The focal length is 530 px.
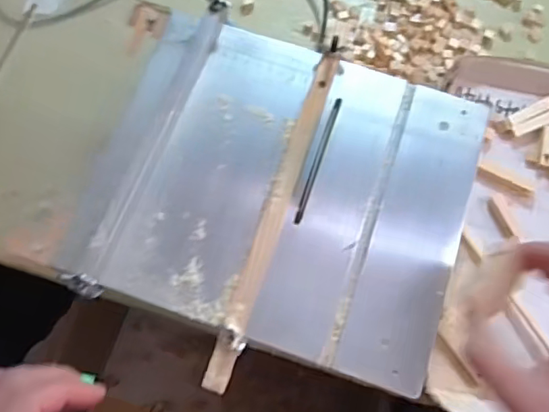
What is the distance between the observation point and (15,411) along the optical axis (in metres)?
0.30

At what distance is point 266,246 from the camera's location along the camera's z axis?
0.37m

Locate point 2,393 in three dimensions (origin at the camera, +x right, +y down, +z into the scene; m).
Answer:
(-0.159, 0.109, 0.306)

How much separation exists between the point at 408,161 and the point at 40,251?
0.27 meters

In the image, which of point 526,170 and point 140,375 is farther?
point 140,375

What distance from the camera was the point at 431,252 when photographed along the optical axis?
0.37m

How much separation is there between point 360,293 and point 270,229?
0.253 ft

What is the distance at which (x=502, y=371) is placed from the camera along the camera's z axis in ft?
0.94

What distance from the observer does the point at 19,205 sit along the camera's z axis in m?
0.45

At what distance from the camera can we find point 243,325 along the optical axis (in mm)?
353

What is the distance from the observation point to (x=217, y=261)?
36.8cm

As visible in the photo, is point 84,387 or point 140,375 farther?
point 140,375

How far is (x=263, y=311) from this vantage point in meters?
0.36

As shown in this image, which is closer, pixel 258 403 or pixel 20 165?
pixel 20 165

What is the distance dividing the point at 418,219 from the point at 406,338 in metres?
0.08

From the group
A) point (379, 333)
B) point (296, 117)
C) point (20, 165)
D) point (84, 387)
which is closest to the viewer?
point (84, 387)

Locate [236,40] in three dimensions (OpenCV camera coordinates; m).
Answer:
(-0.031, -0.132, 0.419)

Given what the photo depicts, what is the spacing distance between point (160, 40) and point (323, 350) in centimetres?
26.6

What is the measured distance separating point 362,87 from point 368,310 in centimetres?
17.3

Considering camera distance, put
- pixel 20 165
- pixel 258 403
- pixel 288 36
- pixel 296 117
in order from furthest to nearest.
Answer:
pixel 258 403 > pixel 288 36 > pixel 20 165 > pixel 296 117

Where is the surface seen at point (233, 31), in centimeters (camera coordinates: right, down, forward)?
(-3.3, -14.0, 42.2)

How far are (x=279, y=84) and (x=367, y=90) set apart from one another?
70 mm

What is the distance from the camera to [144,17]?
0.43 meters
